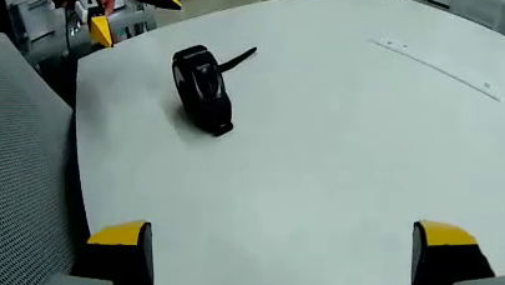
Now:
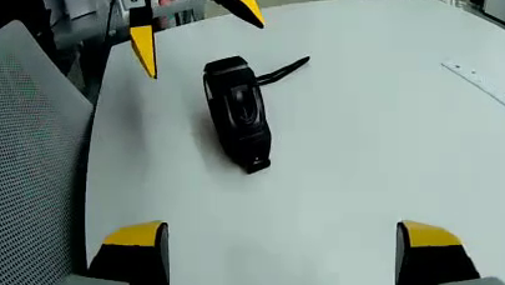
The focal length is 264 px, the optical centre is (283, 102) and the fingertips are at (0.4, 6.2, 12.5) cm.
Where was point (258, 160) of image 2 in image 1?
[223, 124]
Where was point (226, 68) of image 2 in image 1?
[191, 53]
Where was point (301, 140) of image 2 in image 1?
[260, 118]
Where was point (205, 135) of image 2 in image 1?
[175, 115]
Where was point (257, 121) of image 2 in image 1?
[219, 92]
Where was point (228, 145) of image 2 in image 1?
[197, 117]
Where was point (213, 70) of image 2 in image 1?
[182, 56]
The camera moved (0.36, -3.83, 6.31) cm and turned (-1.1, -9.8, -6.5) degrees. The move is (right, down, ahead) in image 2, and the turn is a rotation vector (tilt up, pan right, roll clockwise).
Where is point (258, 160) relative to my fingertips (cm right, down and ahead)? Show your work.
In image 1: (223, 124)
Lens distortion: small
Without the rotation = (223, 124) rotated by (1.1, 9.8, 6.5) degrees = (267, 114)
Shift in y = 114 - 160 = -46 px
Pixels from centre = 114 - 102 = 12 px
Depth = (focal length * move down - pixels from centre * move ahead) / shift = (264 * (-3.83) - 12 * 6.31) / (-46) = (-1011.12 - 75.72) / (-46) = -1086.84 / (-46) = 23.6 cm
Right of the camera: about -2.3 cm
Down from the camera: about 5.4 cm
Offset = (right, down, depth) - fingertips = (-2.3, 5.4, 23.6) - (0.4, 6.2, 12.5) = (-2.7, -0.8, 11.1) cm
Would closing now pinch that exact spot? no
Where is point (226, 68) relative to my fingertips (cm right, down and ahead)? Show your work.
In image 1: (191, 53)
Lens distortion: too large to triangulate
Depth: about 23.6 cm
Right of the camera = (x - centre x) * depth / focal length = (226 - 283) * 23.6 / 264 = -5.1 cm
Down from the camera = (y - centre y) * depth / focal length = (68 - 102) * 23.6 / 264 = -3.0 cm
Offset = (right, down, depth) - fingertips = (-5.1, -3.0, 23.6) - (0.4, 6.2, 12.5) = (-5.5, -9.2, 11.1) cm
Would closing now pinch that exact spot? no
